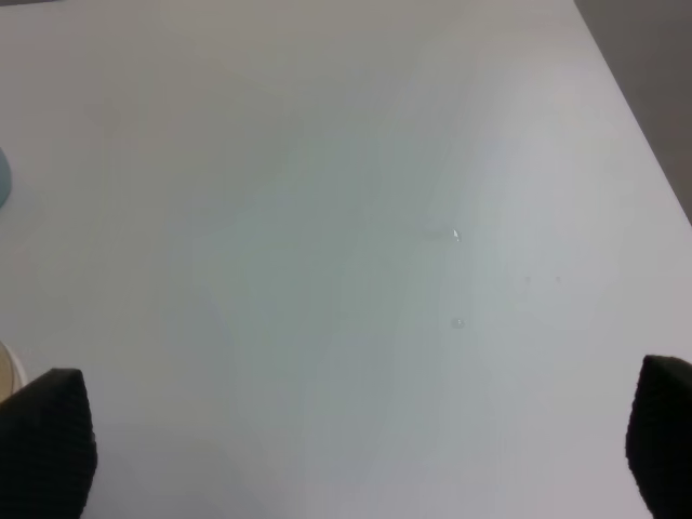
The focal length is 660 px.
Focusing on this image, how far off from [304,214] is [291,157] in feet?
0.179

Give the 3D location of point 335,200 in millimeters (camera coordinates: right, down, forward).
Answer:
(-9, -41, 447)

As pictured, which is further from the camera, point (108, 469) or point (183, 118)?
point (183, 118)

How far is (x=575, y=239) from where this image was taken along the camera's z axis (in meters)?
0.439

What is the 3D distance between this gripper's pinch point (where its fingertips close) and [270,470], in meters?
0.228

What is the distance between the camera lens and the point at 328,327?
38.5 cm

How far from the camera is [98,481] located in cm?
32.3

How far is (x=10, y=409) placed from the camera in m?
0.099

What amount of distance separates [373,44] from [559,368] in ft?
1.040

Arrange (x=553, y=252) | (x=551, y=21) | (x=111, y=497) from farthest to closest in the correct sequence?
(x=551, y=21) > (x=553, y=252) > (x=111, y=497)

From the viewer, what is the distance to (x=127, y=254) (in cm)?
40.8

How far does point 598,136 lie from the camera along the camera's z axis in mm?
505

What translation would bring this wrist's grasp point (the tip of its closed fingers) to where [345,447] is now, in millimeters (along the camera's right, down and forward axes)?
(-4, 67, 221)

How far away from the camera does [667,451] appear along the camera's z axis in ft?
0.365

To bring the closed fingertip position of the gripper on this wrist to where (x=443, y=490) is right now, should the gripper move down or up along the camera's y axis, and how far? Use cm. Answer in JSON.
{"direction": "down", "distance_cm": 8.5}

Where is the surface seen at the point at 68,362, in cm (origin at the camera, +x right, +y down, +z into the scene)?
(-15.2, 5.6, 36.1)

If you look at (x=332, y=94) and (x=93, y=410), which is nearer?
(x=93, y=410)

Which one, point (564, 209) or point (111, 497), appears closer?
point (111, 497)

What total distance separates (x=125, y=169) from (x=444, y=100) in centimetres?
24.6

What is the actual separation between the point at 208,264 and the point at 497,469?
20.5 centimetres

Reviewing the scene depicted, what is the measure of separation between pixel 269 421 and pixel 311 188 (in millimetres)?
171

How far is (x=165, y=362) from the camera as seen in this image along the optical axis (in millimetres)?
364

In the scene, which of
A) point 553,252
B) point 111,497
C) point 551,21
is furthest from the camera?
point 551,21

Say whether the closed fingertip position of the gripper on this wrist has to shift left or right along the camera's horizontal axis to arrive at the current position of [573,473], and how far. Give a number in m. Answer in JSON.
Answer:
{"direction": "right", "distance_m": 0.113}

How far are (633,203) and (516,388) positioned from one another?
0.590 ft

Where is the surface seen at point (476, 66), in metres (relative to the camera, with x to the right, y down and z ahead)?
(0.106, -0.160, 0.549)

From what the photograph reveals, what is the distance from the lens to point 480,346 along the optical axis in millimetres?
384
